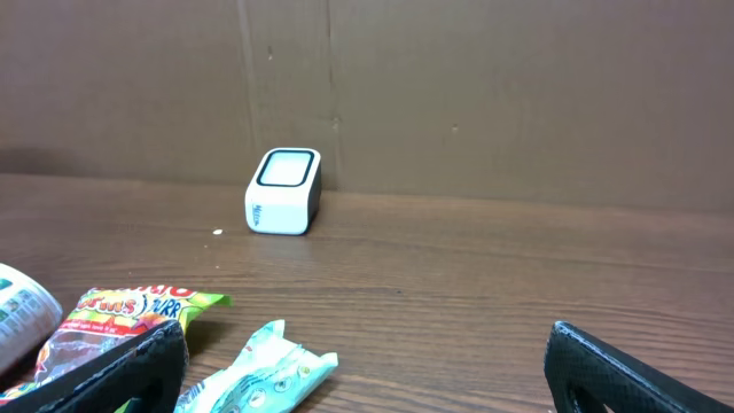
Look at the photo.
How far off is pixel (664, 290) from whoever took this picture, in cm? About 39.8 cm.
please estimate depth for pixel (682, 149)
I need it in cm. About 53.8 cm.
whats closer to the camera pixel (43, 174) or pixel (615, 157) Pixel (615, 157).
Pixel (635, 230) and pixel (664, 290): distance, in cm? About 14.8 cm.
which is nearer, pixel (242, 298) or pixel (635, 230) Pixel (242, 298).
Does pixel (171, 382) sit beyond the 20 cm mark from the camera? No.
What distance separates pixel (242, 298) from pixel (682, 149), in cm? About 63.9 cm.
